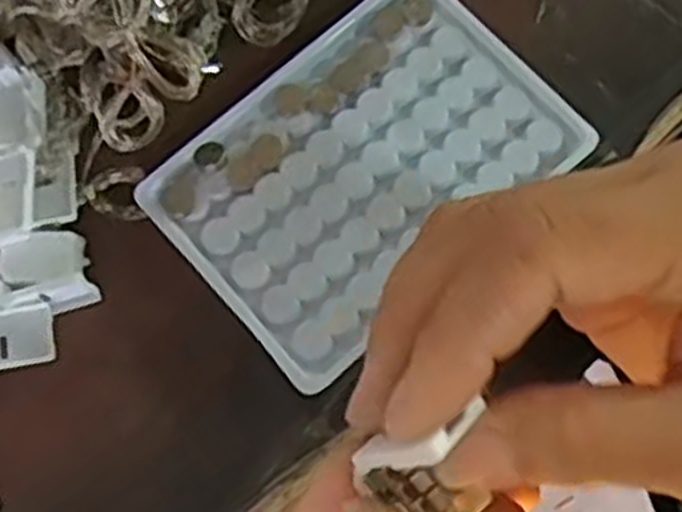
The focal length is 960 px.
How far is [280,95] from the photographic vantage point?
0.333 metres

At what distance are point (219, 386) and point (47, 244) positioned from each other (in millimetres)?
75

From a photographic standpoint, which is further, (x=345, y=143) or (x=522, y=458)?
(x=345, y=143)

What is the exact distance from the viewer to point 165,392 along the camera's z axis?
325 millimetres

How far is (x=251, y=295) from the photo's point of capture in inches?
12.67

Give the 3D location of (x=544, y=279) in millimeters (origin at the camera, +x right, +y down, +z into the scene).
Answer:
(38, 4, 181)

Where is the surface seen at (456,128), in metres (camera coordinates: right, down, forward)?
(0.040, -0.044, 0.329)

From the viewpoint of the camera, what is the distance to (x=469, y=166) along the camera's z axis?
0.325 meters

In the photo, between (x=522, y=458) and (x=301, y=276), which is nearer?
(x=522, y=458)

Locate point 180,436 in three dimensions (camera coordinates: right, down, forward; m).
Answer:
(-0.052, 0.059, 0.318)

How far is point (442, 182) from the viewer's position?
0.325 m

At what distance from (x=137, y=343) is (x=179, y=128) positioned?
7.6 centimetres

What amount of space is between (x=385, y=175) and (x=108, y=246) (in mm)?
99

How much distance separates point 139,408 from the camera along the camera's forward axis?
1.061 ft

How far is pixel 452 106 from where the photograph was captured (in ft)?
1.089

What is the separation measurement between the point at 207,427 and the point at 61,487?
50 millimetres

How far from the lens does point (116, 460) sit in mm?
318

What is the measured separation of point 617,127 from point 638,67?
25 millimetres

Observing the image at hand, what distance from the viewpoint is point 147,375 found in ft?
1.074
